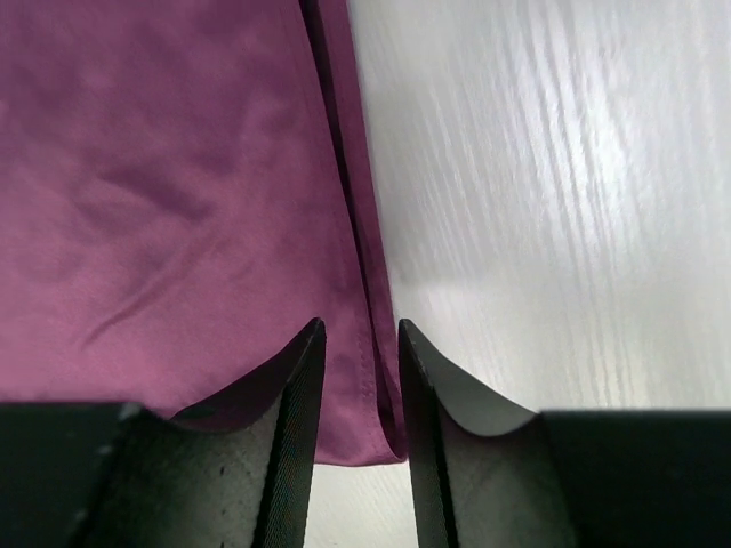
I need to know which is nearer the camera, point 435,95 or point 385,231.

Point 435,95

Range to point 641,288 (inches)?

6.2 inches

depth from camera for point 681,309
Use inches.

6.3 inches

Depth estimate for point 352,133, please. Use inches.

5.8 inches

